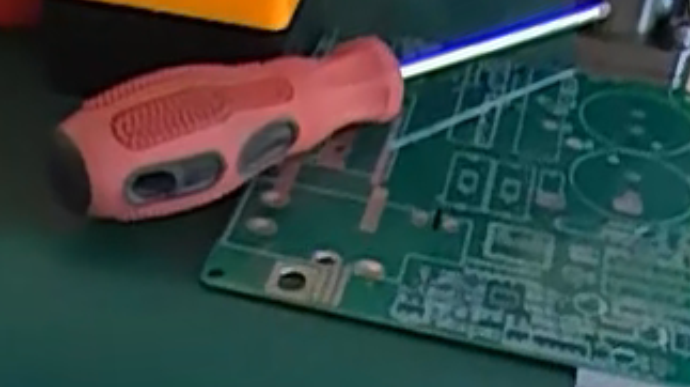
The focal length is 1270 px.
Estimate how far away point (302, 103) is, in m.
0.350
